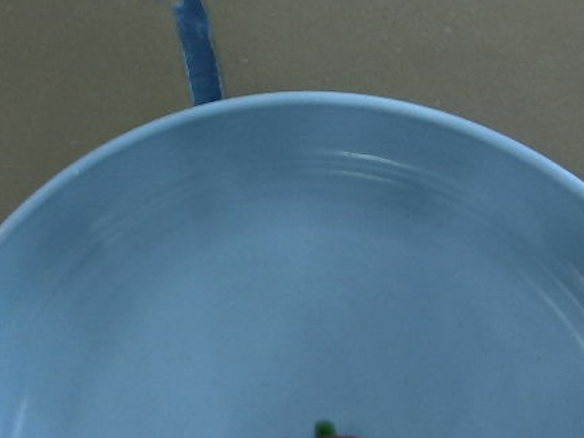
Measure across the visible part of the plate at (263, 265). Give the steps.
Actual size ≈ 8.3 cm
Edge pixels: (294, 93), (294, 437)
Apparent size = 437 − 93 = 344 px
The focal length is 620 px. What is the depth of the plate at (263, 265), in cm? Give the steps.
Depth = focal length × actual size / apparent size = 620 × 8.3 / 344 = 15.0 cm
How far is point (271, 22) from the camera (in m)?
0.174
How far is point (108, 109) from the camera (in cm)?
17.8
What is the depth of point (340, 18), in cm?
17.1
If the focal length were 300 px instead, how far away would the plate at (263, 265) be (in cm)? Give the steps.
Depth = focal length × actual size / apparent size = 300 × 8.3 / 344 = 7.2 cm
